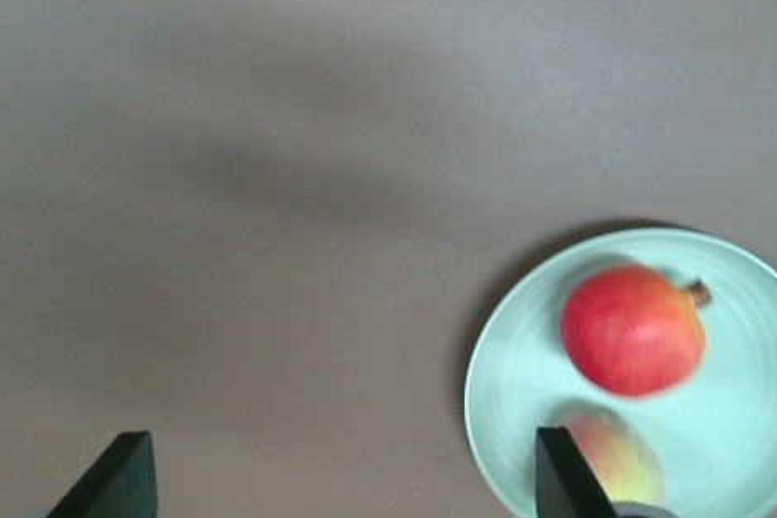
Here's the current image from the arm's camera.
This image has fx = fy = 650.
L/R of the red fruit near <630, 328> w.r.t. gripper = right
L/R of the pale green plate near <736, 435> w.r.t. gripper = right
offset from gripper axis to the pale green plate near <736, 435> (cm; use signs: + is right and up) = [24.7, -12.5]
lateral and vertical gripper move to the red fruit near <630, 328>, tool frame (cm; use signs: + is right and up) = [14.6, -3.0]
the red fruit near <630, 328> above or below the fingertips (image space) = above
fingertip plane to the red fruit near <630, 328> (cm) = 18.6
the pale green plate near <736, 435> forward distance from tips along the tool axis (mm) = 252
